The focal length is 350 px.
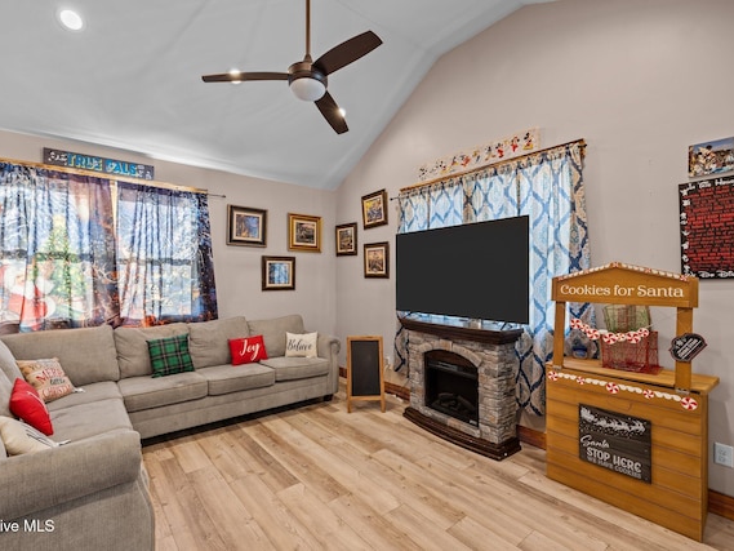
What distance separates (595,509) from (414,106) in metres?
3.92

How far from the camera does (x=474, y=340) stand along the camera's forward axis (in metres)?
3.01

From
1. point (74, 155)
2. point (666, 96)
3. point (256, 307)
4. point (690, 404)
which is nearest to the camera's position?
point (690, 404)

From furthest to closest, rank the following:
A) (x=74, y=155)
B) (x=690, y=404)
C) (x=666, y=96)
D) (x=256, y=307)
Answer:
(x=256, y=307)
(x=74, y=155)
(x=666, y=96)
(x=690, y=404)

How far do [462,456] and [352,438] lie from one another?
91cm

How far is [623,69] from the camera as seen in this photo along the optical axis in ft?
8.49

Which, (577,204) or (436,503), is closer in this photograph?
(436,503)

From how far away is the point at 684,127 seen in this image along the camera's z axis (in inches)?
92.6

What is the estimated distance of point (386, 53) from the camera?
139 inches

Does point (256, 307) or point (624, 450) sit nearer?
point (624, 450)

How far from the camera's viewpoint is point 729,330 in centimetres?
220

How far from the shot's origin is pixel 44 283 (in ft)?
10.2

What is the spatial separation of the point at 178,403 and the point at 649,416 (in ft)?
11.1

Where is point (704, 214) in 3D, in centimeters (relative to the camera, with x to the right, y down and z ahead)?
(203, -37, 225)

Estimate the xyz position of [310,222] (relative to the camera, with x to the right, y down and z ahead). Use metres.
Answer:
(-0.83, -0.76, 5.04)

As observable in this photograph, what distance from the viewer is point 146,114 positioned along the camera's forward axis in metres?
3.31

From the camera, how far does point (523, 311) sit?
2784 mm

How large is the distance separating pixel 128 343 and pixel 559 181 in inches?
160

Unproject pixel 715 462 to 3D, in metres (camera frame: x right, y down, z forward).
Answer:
(2.09, 1.13, 2.24)

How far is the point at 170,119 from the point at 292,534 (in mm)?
3683

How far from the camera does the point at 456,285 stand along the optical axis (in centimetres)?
324

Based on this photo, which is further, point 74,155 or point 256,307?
point 256,307

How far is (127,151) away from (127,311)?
1694 millimetres
